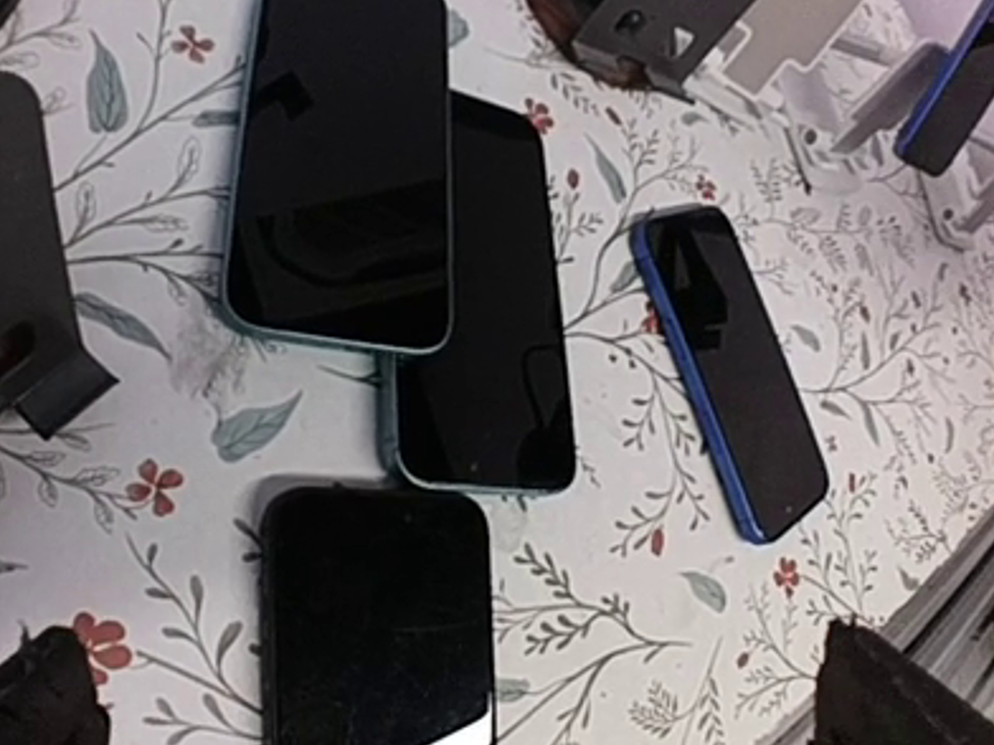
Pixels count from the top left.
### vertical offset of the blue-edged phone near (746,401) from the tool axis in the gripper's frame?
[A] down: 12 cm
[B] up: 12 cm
[A]

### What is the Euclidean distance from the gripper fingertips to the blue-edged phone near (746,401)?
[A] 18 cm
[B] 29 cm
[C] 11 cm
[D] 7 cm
[B]

